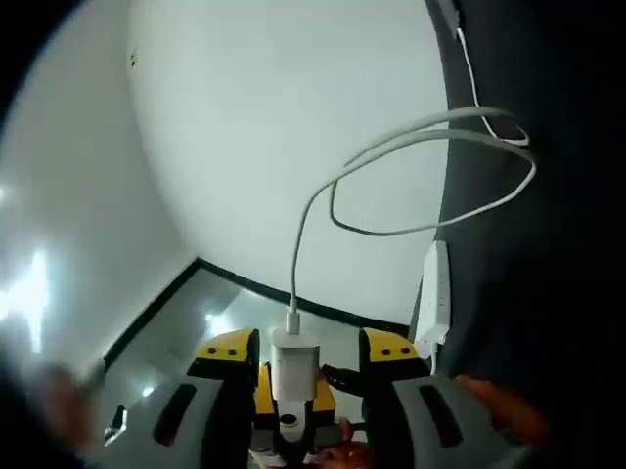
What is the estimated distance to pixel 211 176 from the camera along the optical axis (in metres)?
0.860

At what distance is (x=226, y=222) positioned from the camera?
1.012 m

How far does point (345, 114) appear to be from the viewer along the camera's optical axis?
47.3cm

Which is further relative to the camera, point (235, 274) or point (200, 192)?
point (235, 274)

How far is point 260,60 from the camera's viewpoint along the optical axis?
0.448 m

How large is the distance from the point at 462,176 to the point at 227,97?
0.747m

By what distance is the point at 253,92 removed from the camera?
532 mm

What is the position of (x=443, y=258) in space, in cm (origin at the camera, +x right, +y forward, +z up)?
(22.9, 30.7, -4.3)

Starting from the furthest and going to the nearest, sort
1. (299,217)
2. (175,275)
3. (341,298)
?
(175,275) → (341,298) → (299,217)

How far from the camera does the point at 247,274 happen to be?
123.1cm

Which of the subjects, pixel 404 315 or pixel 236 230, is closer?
pixel 404 315

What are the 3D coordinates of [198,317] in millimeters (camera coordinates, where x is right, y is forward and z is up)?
(-724, 1088, -529)

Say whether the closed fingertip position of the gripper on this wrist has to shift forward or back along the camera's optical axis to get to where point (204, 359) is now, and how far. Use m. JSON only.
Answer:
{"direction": "back", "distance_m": 0.062}

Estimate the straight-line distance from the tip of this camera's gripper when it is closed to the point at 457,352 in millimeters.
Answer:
156

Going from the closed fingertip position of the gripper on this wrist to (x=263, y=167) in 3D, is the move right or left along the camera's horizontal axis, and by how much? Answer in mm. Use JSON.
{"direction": "left", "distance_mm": 186}

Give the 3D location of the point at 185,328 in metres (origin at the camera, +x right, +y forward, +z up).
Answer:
(-0.792, 1.011, -0.594)

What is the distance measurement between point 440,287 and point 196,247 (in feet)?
5.255

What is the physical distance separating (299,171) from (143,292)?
1.473m

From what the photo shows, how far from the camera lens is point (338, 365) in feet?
2.612

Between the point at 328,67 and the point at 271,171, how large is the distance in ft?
1.320

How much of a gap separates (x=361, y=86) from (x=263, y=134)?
1.161ft

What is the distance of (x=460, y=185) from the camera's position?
10.73 inches

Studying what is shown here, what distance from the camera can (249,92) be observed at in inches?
21.11

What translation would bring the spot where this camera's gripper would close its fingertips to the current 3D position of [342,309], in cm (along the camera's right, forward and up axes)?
(14.2, 85.5, -32.5)

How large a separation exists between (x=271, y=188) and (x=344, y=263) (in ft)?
1.313

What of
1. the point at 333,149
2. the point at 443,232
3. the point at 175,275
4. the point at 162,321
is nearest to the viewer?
the point at 443,232

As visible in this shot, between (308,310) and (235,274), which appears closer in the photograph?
(308,310)
